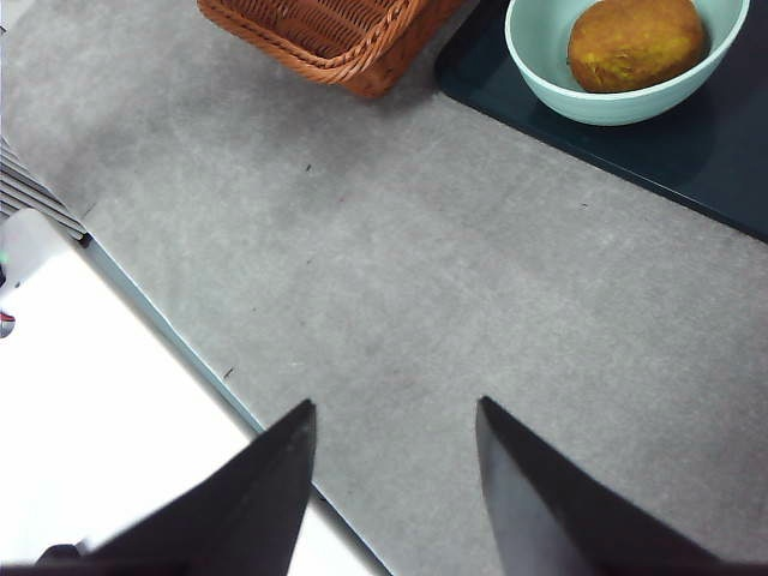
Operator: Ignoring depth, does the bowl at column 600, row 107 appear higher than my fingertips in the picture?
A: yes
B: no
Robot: A
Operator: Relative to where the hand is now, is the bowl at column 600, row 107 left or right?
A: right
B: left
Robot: A
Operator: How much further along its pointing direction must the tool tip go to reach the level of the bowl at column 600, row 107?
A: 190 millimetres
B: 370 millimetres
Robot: A
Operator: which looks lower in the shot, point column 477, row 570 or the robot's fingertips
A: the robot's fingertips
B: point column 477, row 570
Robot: B
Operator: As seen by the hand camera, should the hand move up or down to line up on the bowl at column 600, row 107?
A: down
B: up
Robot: B
